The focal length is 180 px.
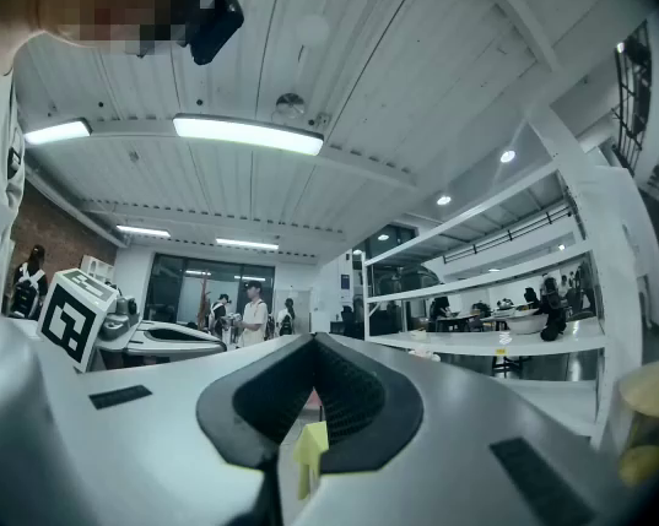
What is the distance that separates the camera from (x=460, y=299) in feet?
21.361

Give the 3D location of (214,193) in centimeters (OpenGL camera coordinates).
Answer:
(-169.8, 101.1, -231.0)

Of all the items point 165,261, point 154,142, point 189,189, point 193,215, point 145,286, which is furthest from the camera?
point 165,261

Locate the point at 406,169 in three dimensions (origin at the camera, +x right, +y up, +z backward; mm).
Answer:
(984, 1138, -2067)

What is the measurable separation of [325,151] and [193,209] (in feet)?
8.376

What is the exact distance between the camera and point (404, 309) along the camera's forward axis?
2294mm

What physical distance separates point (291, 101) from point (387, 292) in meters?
1.921

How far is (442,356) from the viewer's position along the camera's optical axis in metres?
3.809

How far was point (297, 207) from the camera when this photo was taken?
112.43 inches

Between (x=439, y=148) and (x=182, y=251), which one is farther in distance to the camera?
(x=182, y=251)

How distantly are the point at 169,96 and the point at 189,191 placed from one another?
5.120 feet

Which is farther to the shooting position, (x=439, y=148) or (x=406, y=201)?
(x=406, y=201)

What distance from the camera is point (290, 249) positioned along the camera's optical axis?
4.785 m

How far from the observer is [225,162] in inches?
70.21

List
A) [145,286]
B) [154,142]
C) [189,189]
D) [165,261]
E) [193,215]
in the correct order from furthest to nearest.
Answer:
[165,261] → [145,286] → [193,215] → [189,189] → [154,142]

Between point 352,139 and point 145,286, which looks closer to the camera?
point 352,139

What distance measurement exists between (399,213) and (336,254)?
7.125 ft

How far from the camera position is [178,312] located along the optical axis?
394.6 cm

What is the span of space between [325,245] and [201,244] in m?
3.380

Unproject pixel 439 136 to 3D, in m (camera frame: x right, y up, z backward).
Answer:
(1.186, 1.280, -1.540)

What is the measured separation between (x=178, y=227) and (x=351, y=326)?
16.031 feet

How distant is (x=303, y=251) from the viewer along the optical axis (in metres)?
4.994

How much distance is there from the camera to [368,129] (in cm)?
151.2
